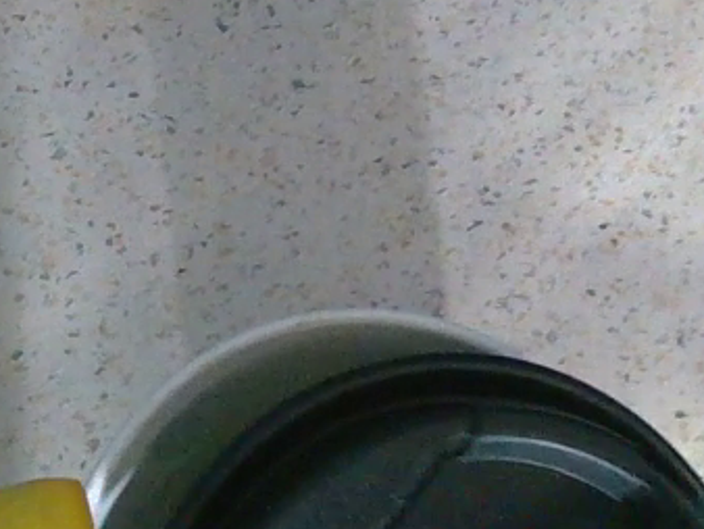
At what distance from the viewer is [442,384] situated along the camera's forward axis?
0.349 ft

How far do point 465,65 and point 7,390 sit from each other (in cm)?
15.9

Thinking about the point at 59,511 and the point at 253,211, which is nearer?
the point at 59,511

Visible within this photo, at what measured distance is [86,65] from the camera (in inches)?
9.63

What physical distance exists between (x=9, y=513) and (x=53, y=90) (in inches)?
7.21

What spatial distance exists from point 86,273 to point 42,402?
0.035 m

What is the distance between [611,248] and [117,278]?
13.8cm

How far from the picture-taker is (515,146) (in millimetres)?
240

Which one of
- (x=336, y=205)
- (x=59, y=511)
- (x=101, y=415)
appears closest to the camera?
(x=59, y=511)

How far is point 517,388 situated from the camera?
0.352 feet

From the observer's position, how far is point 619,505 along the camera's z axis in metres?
0.105

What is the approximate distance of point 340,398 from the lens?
0.104 meters

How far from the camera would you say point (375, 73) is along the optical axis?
0.247 meters

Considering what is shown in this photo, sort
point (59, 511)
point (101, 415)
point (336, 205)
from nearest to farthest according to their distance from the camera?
point (59, 511), point (101, 415), point (336, 205)

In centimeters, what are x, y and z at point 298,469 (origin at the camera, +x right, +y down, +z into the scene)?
(-0.6, 2.5, 10.1)

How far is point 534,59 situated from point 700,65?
55 mm

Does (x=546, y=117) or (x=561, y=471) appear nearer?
(x=561, y=471)

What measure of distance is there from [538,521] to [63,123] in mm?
187

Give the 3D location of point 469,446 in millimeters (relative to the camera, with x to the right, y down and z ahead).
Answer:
(15, 23, 104)

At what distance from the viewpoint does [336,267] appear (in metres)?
0.226

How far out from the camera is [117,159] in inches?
9.25

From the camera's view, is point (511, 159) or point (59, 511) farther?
point (511, 159)

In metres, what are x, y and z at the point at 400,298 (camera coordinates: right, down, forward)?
(0.014, 0.009, 0.224)
